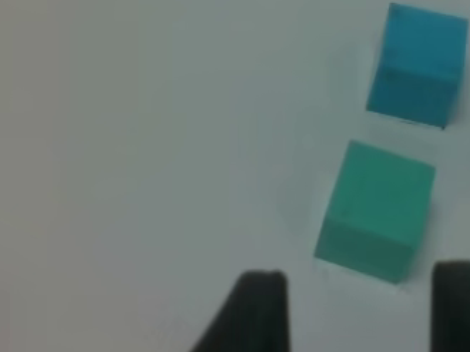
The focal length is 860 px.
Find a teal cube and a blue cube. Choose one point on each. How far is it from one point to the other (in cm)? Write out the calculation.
Teal cube: at (375, 210), depth ≈ 35.8 cm
Blue cube: at (420, 66), depth ≈ 40.5 cm
Difference across the image ≈ 6.7 cm
Depth difference = 40.5 - 35.8 = 4.7 cm
Total distance = √(difference across the image² + depth difference²) = √(6.7² + 4.7²) = 8.2 cm
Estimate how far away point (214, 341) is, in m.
0.096
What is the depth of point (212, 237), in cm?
37.9
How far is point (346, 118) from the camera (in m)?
0.430
